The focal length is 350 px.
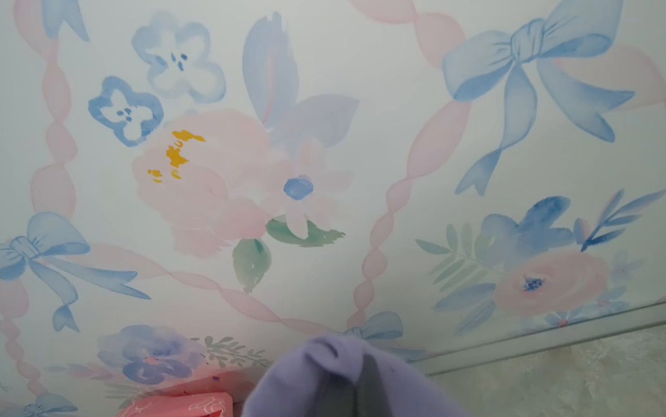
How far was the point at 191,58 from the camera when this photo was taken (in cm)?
28.5

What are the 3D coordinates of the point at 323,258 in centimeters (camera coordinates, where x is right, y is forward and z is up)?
(-1.1, 42.5, -5.5)

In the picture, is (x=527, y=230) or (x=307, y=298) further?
(x=307, y=298)

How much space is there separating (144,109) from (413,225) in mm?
288

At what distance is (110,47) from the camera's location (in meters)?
0.281

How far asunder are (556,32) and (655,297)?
16.23 inches

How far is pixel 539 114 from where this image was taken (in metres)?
0.303

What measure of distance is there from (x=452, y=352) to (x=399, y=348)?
0.078 metres

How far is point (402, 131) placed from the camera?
1.046 ft

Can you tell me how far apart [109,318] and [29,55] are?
0.332 meters

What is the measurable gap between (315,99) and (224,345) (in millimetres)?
385

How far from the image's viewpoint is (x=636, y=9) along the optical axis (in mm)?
246

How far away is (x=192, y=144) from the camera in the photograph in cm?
33.4

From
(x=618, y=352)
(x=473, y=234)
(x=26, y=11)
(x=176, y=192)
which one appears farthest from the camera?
(x=618, y=352)

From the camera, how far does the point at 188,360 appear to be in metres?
0.557

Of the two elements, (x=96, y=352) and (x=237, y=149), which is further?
(x=96, y=352)

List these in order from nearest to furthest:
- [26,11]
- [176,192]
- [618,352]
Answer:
[26,11] < [176,192] < [618,352]

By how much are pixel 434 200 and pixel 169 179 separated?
27.4cm

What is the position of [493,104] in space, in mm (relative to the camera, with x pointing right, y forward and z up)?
(146, 299, 89)

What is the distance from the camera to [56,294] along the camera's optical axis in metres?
0.468

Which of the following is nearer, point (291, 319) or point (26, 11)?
point (26, 11)

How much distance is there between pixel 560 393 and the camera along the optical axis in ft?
1.413

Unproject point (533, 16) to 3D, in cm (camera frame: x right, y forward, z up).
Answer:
(15.9, 25.3, 14.3)
